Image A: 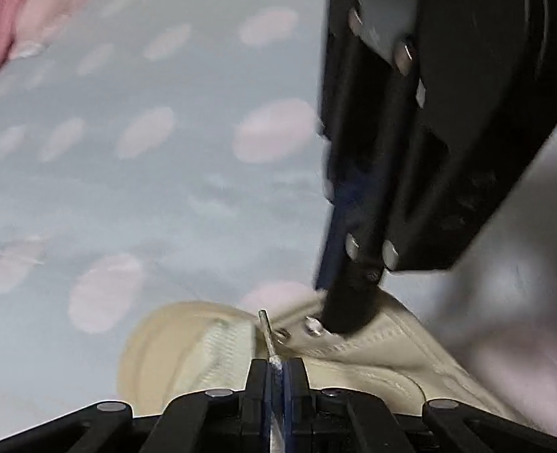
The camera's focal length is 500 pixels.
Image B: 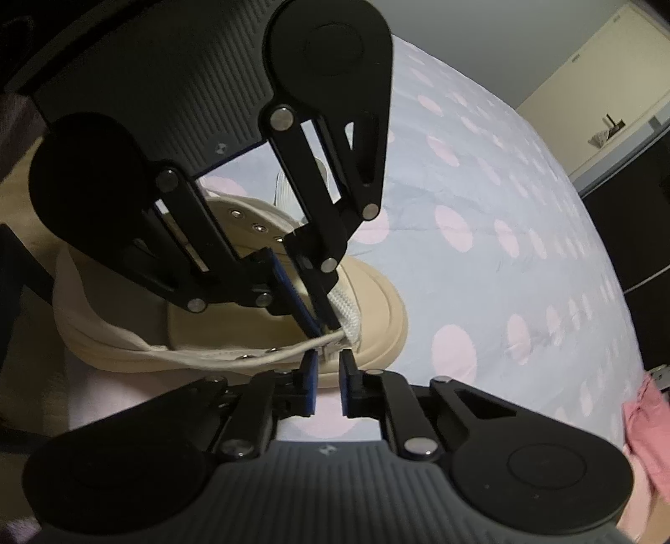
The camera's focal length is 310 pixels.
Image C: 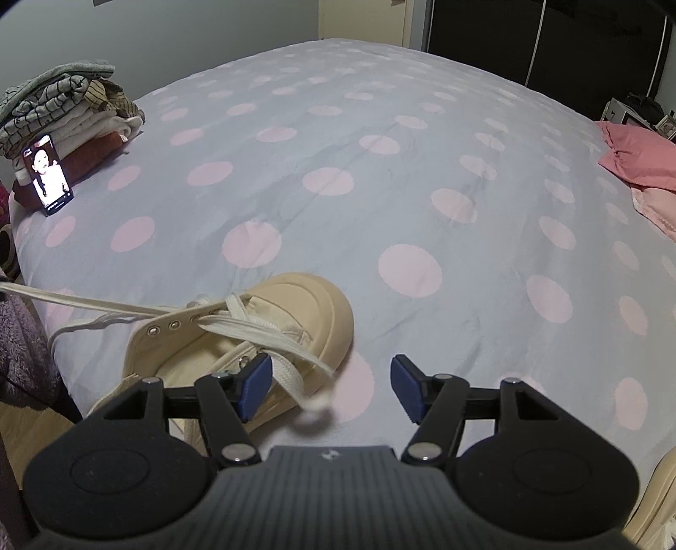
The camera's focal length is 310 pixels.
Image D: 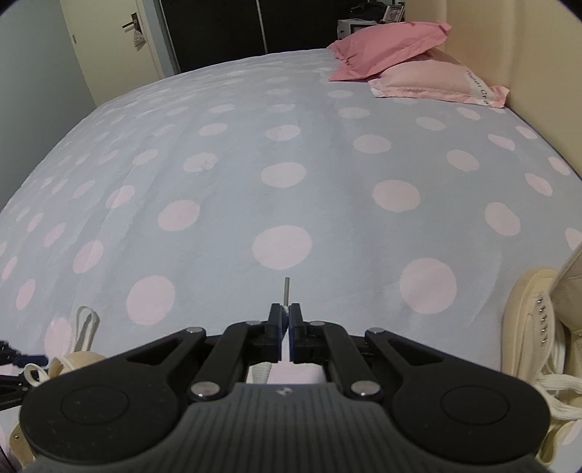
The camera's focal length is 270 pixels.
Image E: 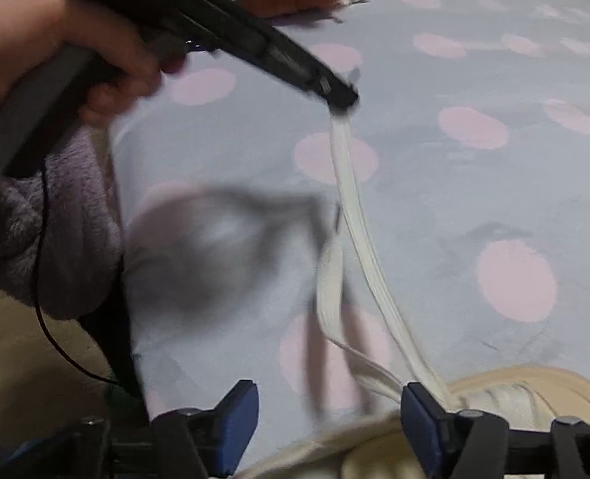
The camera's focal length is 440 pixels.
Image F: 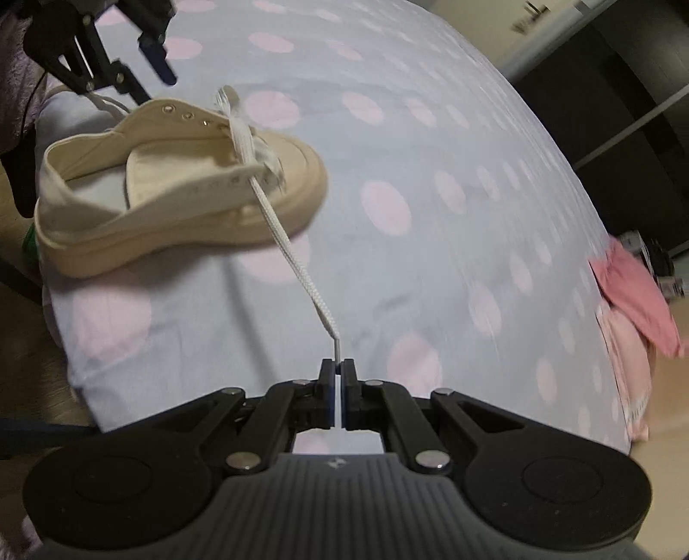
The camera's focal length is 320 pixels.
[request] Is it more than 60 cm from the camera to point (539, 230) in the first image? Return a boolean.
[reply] false
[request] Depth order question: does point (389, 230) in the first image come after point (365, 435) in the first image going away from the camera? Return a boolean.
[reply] true
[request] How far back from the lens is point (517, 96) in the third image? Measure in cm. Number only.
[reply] 88.7
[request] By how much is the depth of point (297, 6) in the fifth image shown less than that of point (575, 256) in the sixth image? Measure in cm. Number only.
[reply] 12.9
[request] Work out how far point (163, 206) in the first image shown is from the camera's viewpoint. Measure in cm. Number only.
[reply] 40.1
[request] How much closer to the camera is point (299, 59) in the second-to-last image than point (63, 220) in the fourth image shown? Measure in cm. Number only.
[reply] 24.5
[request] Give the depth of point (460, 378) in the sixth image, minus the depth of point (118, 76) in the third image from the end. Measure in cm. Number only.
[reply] -150.2
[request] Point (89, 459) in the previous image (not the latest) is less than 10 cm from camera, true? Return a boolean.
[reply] true
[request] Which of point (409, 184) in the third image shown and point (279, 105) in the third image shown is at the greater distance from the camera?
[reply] point (279, 105) in the third image shown
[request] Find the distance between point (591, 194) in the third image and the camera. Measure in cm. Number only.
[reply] 49.0
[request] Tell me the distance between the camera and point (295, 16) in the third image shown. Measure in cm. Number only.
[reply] 178.6
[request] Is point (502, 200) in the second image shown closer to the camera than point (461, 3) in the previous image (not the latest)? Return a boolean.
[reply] true
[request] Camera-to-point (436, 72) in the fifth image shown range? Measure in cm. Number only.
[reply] 48.8
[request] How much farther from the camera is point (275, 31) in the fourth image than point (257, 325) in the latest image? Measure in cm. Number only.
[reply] 147.7
